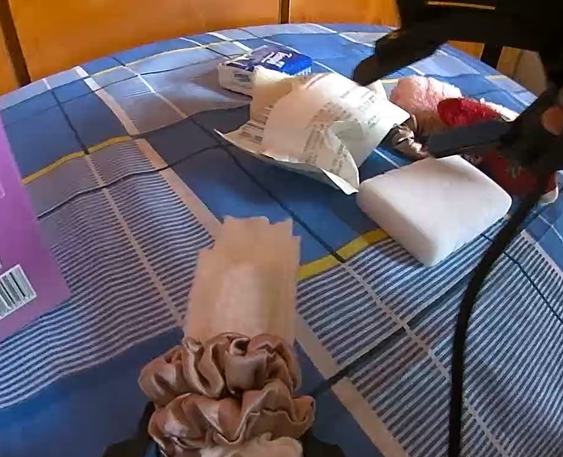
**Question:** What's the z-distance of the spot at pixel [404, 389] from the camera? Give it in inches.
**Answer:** 5.1 in or so.

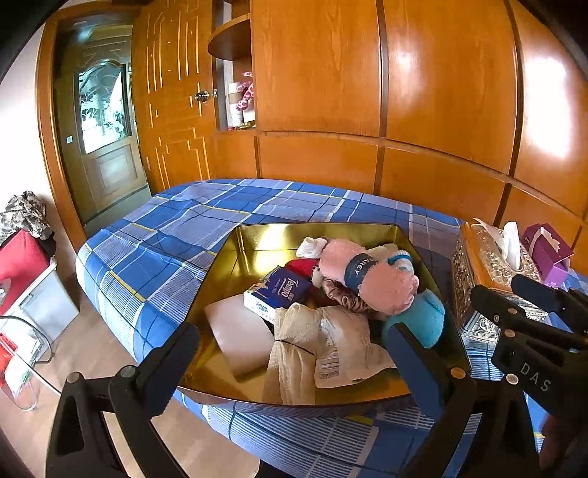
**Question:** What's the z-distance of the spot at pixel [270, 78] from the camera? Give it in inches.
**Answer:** 20.1 in or so.

